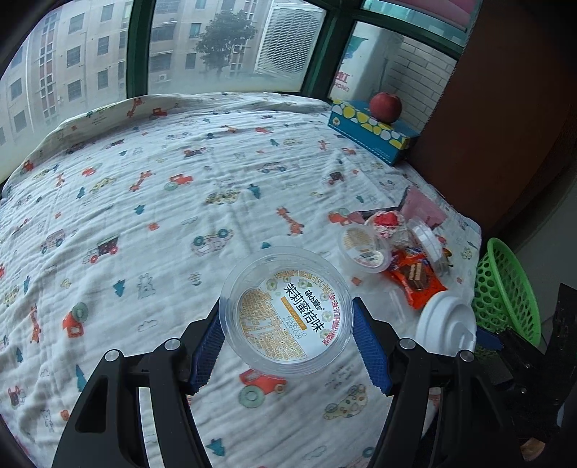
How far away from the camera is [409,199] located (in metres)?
0.255

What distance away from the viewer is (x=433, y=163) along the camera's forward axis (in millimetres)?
452

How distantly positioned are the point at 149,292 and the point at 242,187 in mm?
193

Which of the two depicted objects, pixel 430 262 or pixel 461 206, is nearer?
pixel 430 262

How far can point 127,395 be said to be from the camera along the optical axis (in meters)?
0.047

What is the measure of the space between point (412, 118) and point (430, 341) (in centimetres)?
124.5

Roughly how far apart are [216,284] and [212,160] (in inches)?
8.87

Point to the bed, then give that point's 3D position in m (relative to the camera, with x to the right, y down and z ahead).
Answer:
(144, 215), at (-0.183, -0.037, 0.238)

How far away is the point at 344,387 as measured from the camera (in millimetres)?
171

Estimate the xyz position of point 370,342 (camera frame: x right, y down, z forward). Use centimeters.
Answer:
(3.4, 4.0, 8.1)

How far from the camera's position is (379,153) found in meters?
0.490

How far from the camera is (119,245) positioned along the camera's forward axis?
20.5cm

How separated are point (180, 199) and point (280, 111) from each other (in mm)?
445

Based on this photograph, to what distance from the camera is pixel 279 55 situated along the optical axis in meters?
0.522

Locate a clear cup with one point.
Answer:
(286, 310)

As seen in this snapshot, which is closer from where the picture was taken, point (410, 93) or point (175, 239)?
point (175, 239)

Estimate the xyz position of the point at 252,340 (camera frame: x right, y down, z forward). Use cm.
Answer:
(-1.8, 4.7, 10.2)

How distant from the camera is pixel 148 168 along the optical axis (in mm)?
292
